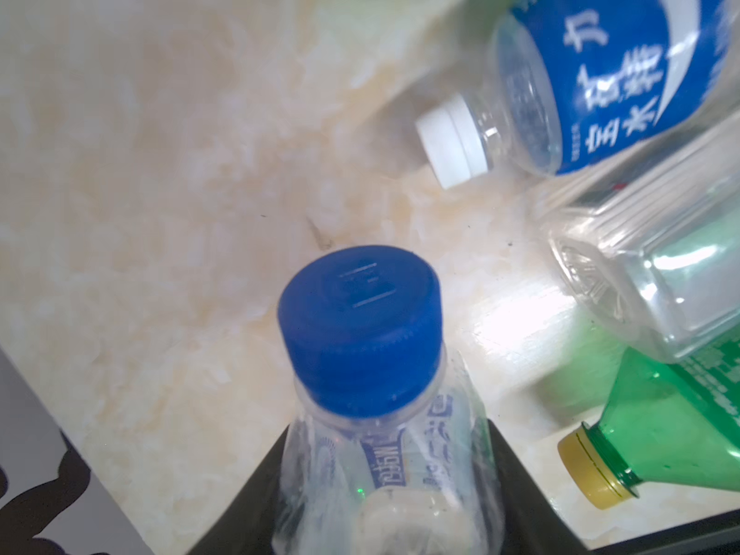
how far is the green bottle from the camera along each axis (x right, y down, z forward)? give three numbers in mm.
=> (122, 54, 115)
